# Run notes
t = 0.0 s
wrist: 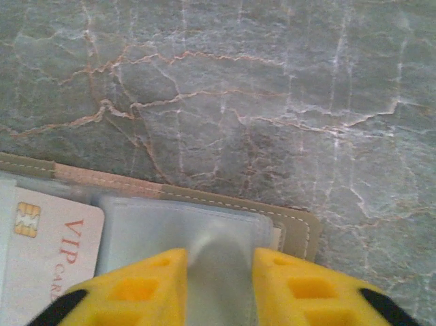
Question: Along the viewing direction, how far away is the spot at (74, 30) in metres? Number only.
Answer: 0.103

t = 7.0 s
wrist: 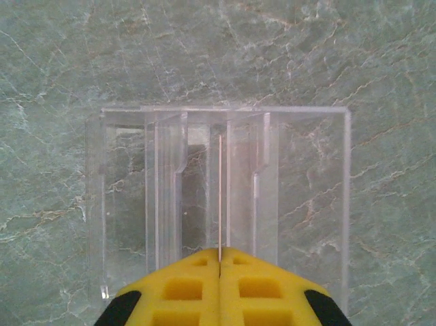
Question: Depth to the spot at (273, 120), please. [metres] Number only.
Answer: 0.169

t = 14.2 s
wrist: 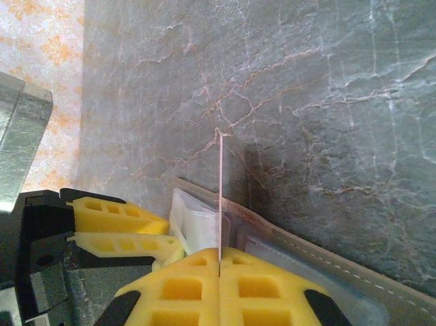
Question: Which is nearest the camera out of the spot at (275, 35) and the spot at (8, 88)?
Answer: spot at (8, 88)

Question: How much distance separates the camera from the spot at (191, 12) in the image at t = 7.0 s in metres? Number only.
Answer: 0.157

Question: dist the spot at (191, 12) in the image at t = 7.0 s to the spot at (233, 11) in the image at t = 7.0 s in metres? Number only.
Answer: 0.026

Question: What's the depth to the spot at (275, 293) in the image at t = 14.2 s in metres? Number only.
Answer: 0.070

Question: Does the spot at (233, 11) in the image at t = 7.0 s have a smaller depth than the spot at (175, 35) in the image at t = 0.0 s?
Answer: No.

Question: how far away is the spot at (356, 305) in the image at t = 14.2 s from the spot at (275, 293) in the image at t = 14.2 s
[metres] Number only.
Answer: 0.035

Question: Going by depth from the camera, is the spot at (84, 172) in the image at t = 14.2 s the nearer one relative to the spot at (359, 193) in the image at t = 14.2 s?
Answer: No.

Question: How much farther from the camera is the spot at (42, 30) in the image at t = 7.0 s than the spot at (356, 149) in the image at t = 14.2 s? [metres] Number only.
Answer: 0.056

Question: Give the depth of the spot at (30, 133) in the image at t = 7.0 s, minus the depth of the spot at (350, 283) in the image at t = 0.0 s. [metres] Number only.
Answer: 0.076

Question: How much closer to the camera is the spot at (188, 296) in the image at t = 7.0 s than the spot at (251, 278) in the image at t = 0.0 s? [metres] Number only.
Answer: 0.022

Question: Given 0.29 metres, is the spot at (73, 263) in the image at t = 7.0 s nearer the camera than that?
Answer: Yes.

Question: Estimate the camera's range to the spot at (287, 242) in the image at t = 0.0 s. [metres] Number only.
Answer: 0.096

